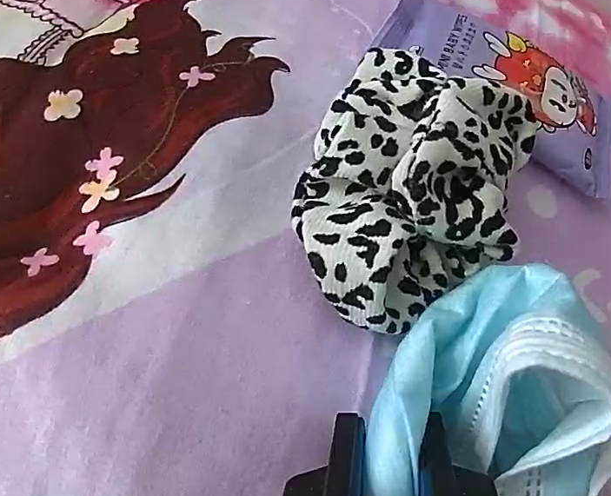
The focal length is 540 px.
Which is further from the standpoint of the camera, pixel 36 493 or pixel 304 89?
pixel 304 89

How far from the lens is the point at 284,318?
0.133 m

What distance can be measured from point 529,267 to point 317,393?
0.190 ft

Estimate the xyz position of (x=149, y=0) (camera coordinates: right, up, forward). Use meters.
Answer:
(-0.060, 0.092, 0.178)

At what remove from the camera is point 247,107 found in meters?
0.162

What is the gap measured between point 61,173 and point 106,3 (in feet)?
0.250

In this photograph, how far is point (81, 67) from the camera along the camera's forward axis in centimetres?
15.6

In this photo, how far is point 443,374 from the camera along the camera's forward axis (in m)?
0.107

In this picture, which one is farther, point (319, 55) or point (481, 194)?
point (319, 55)

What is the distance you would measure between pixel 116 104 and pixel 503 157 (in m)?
0.112

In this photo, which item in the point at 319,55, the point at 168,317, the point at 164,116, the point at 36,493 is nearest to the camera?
the point at 36,493

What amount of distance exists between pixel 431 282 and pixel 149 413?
0.234 ft

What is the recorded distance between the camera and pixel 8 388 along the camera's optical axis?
109 millimetres

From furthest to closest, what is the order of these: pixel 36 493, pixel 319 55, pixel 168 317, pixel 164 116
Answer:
pixel 319 55 → pixel 164 116 → pixel 168 317 → pixel 36 493

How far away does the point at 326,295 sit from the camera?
12.9 cm

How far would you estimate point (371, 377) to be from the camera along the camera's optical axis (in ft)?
0.427

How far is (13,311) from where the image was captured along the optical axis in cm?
11.8

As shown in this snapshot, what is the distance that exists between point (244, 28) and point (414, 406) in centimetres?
14.2

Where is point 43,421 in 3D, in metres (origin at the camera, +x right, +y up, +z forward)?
(-0.061, -0.038, 0.108)

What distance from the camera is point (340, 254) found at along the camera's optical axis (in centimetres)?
11.6

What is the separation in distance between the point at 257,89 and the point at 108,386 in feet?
0.332

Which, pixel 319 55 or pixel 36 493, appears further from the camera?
pixel 319 55

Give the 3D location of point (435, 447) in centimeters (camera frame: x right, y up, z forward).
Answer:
(2.4, -3.8, 9.5)
